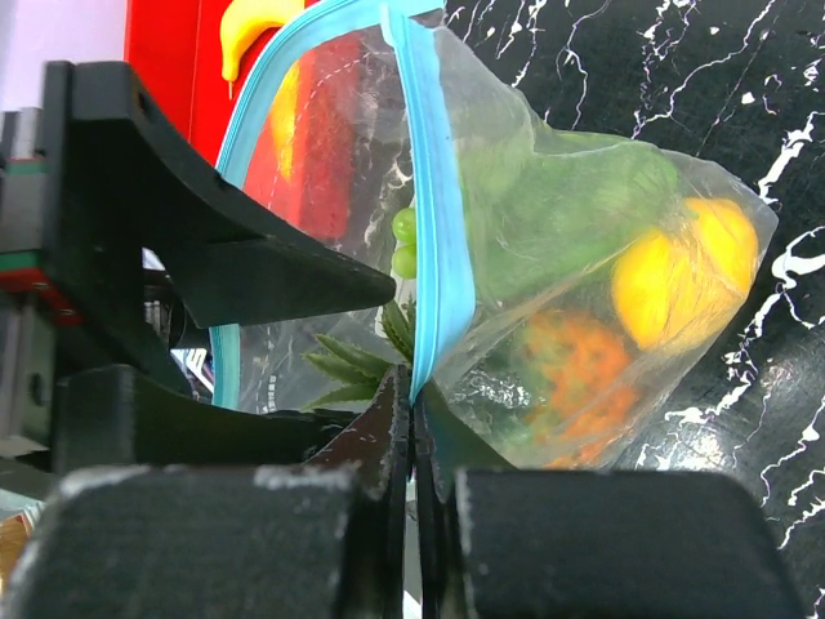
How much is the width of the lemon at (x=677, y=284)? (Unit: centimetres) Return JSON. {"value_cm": 9.5}
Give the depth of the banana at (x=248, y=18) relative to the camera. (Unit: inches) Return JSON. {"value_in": 19.5}
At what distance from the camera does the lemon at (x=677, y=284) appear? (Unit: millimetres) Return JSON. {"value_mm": 273}
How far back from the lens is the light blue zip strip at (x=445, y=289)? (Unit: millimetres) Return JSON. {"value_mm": 122}
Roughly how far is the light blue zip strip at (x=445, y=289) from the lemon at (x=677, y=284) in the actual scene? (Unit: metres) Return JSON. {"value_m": 0.202}
